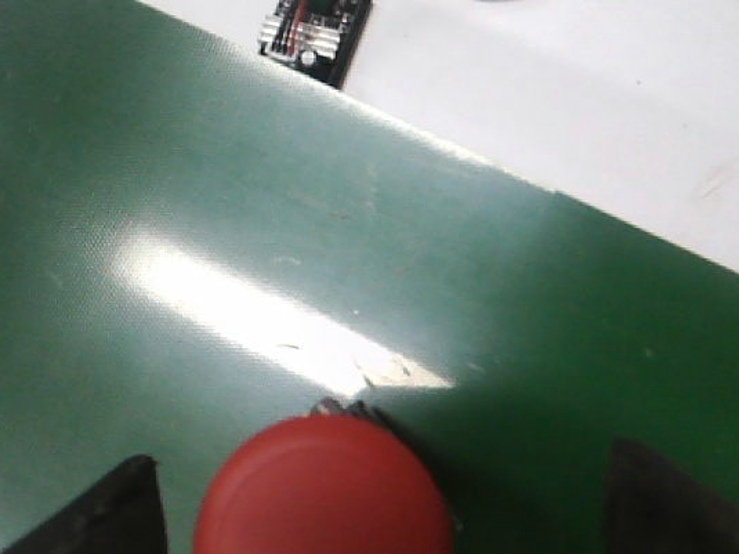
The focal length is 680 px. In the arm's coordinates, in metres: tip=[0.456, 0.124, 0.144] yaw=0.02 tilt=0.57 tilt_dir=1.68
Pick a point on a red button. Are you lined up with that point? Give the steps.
Red button: at (323, 540)
Going straight down, the gripper lands at: (394, 502)
Gap right in the image ≈ -0.009 m
Gap up in the image ≈ -0.004 m
Image right, in the arm's axes = (cos(yaw), sin(yaw)) = (cos(0.02), sin(0.02)) = (1.000, 0.020)
Image up, in the arm's axes = (-sin(yaw), cos(yaw)) = (-0.020, 1.000)
Move = gap right × image right + gap up × image up = -0.009 × (1.000, 0.020) + (-0.004) × (-0.020, 1.000) = (-0.009, -0.004) m
Target = tip + move = (0.456, 0.124) + (-0.009, -0.004) = (0.447, 0.120) m
Distance to move = √((-0.009)² + (-0.004)²) = 0.010 m
Lined up (within 0.02 m)? 0.010 < 0.02, so yes
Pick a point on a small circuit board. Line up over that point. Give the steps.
Small circuit board: at (315, 28)
Going straight down, the gripper lands at: (394, 502)
Gap right in the image ≈ -0.031 m
Gap up in the image ≈ 0.167 m
Image right, in the arm's axes = (cos(yaw), sin(yaw)) = (cos(0.02), sin(0.02)) = (1.000, 0.020)
Image up, in the arm's axes = (-sin(yaw), cos(yaw)) = (-0.020, 1.000)
Move = gap right × image right + gap up × image up = -0.031 × (1.000, 0.020) + 0.167 × (-0.020, 1.000) = (-0.034, 0.166) m
Target = tip + move = (0.456, 0.124) + (-0.034, 0.166) = (0.422, 0.290) m
Distance to move = √((-0.034)² + 0.166²) = 0.169 m
Lined up before moving (within 0.02 m)? 0.169 ≥ 0.02, so no
